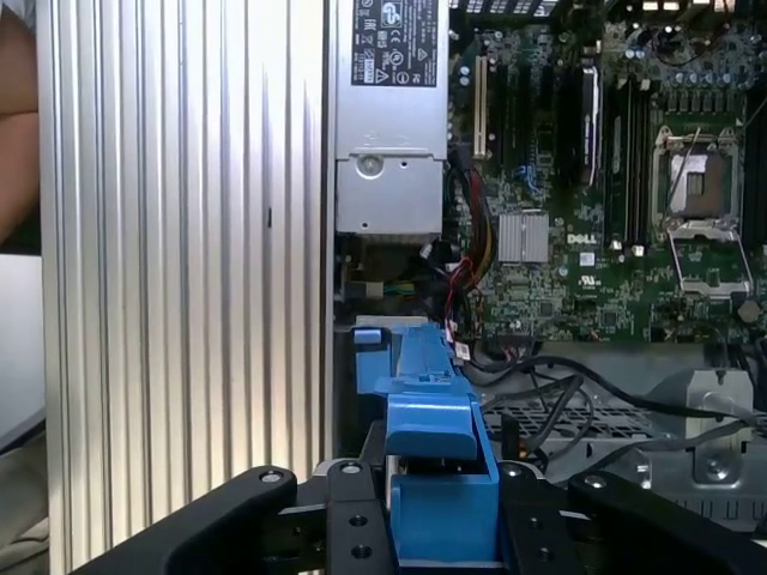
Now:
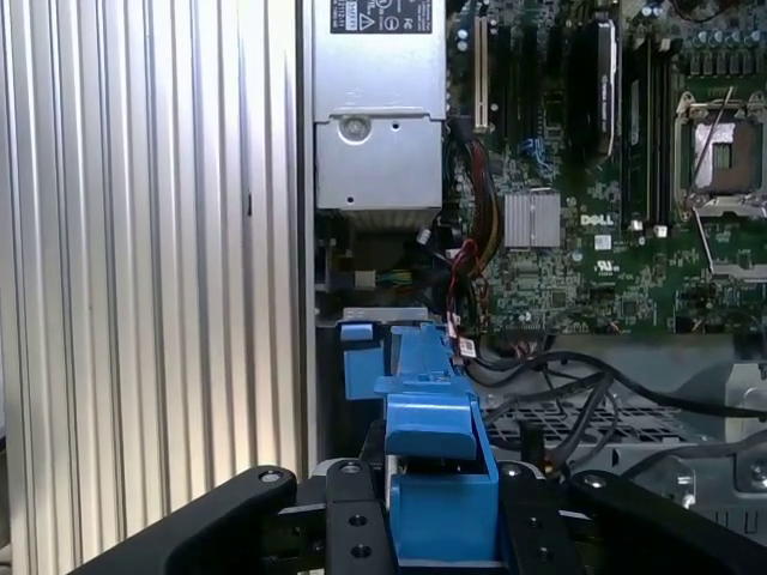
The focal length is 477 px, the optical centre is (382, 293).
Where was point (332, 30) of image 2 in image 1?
[353, 82]
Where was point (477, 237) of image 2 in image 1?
[473, 254]
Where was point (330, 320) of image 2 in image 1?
[344, 325]
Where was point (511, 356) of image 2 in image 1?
[501, 359]
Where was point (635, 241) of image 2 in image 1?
[616, 258]
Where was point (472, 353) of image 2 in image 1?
[467, 357]
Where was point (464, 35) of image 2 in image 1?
[466, 71]
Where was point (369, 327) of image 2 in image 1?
[378, 332]
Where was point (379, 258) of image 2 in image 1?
[385, 269]
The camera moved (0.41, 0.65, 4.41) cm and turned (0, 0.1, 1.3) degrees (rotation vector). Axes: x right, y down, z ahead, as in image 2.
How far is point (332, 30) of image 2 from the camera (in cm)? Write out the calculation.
Same point in image 1: (353, 82)
Lens distortion: small
Without the rotation = (353, 82) rotated by (0, -0.1, -1.3) degrees = (347, 83)
Shift in y = 83 − 30 = 53 px
Pixels from centre = 83 − 293 = -210 px
Depth = (focal length × move down − pixels from centre × move ahead) / shift = (477 × 0.65 − (-210) × 4.41) / 53 = (310.05 − (-926.1)) / 53 = 1236.15 / 53 = 23.3 cm
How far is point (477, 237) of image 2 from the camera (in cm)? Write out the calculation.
Same point in image 1: (473, 254)
Lens distortion: small
Without the rotation = (473, 254) rotated by (0, -0.1, -1.3) degrees = (471, 252)
Shift in y = 252 − 237 = 15 px
Pixels from centre = 252 − 293 = -41 px
Depth = (focal length × move down − pixels from centre × move ahead) / shift = (477 × 0.65 − (-41) × 4.41) / 15 = (310.05 − (-180.81)) / 15 = 490.86 / 15 = 32.7 cm
